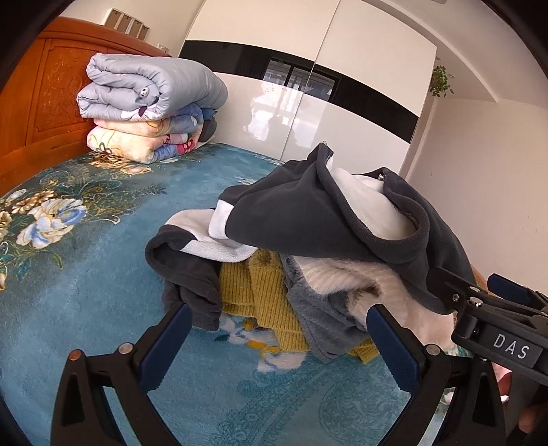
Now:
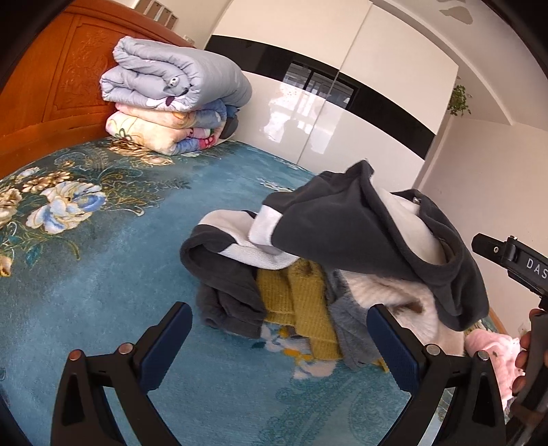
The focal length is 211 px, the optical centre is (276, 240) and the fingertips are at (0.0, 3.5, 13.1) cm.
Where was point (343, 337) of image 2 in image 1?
[306, 327]
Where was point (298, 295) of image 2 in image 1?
[256, 285]
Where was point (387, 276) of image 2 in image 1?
[343, 259]
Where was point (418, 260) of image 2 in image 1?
[372, 237]
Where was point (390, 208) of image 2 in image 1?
[346, 187]
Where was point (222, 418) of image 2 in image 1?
[182, 409]
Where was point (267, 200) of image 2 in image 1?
[222, 195]
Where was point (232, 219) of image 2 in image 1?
[198, 217]
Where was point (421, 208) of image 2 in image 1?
[385, 184]
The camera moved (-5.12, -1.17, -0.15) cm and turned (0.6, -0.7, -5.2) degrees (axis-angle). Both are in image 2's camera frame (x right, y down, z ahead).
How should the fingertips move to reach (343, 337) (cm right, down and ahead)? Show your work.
Same point in image 1: (306, 327)
Lens distortion: too large to triangulate
Depth: about 22.3 cm
Right of the camera: about 7.8 cm
Down from the camera: about 11.4 cm
Offset = (right, down, depth) - fingertips = (7.8, 11.4, 22.3) - (0.0, 3.5, 13.1) = (7.8, 7.9, 9.2) cm
Between the fingers? no
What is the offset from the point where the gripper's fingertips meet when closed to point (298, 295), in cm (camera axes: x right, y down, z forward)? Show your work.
Same point in image 1: (256, 285)
Lens distortion: small
With the camera's turn undone = (256, 285) rotated by (-0.6, 0.7, 5.2) degrees = (254, 285)
Shift in x = 254 - 298 = -44 px
Pixels from centre = 254 - 276 = -22 px
Depth = (focal length * move right - pixels from centre * move ahead) / shift = (211 * (-5.12) - (-22) * (-0.15)) / (-44) = (-1080.32 - 3.3) / (-44) = -1083.62 / (-44) = 24.6 cm
Right of the camera = (x - centre x) * depth / focal length = (298 - 276) * 24.6 / 211 = 2.6 cm
Down from the camera = (y - centre y) * depth / focal length = (295 - 240) * 24.6 / 211 = 6.4 cm
Offset = (right, down, depth) - fingertips = (2.6, 6.4, 24.6) - (0.0, 3.5, 13.1) = (2.6, 2.9, 11.5) cm
Between the fingers? no
